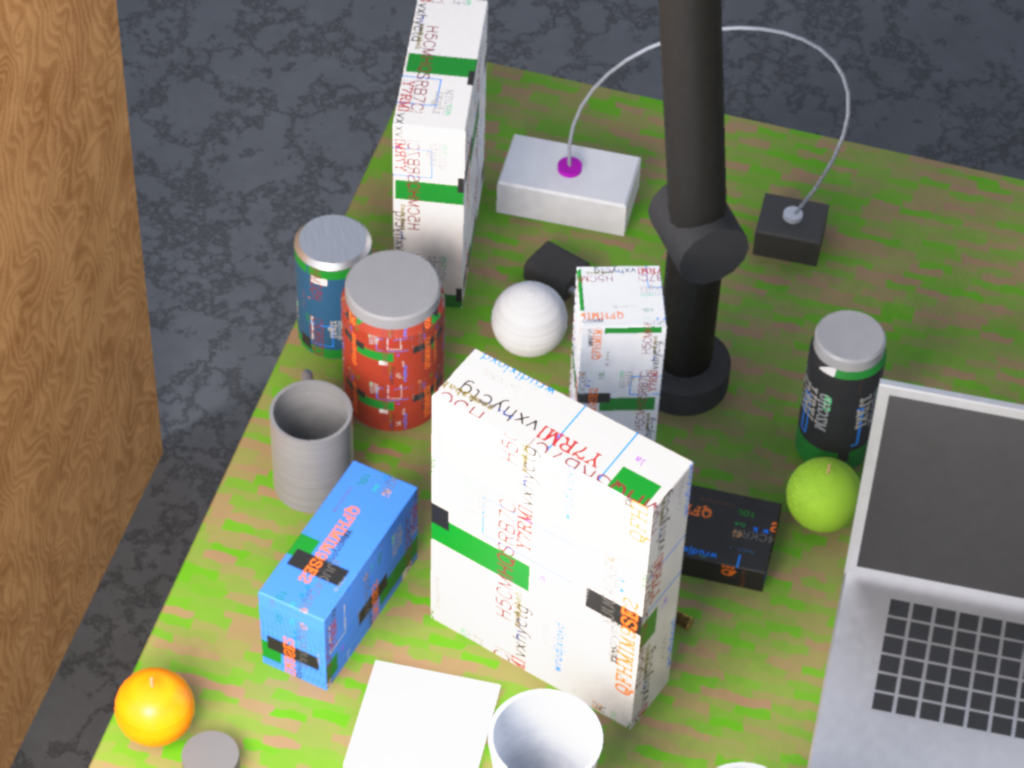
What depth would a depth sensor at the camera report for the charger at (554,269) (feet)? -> 8.5
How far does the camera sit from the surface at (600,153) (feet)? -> 8.7
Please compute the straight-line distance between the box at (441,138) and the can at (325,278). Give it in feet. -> 0.5
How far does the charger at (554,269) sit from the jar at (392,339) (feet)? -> 0.8
